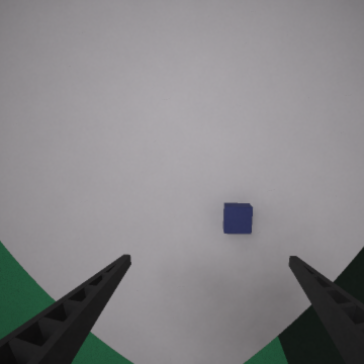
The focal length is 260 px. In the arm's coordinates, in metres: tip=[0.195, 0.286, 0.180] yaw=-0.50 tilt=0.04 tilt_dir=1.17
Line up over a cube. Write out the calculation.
Cube: at (238, 218)
Where the gripper would land: (211, 212)
Error right in the picture ≈ 0.026 m
Error up in the picture ≈ -0.001 m
Picture right, in the arm's axes = (cos(yaw), sin(yaw)) = (cos(-0.50), sin(-0.50)) = (0.878, -0.479)
Picture up, in the arm's axes = (-sin(yaw), cos(yaw)) = (0.479, 0.878)
Move = error right × picture right + error up × picture up = 0.026 × (0.878, -0.479) + (-0.001) × (0.479, 0.878) = (0.022, -0.013) m
Target = tip + move = (0.195, 0.286) + (0.022, -0.013) = (0.217, 0.273) m
Length of the move = √(0.022² + (-0.013)²) = 0.026 m
Lined up before the move (within 0.02 m)? 0.026 ≥ 0.02, so no
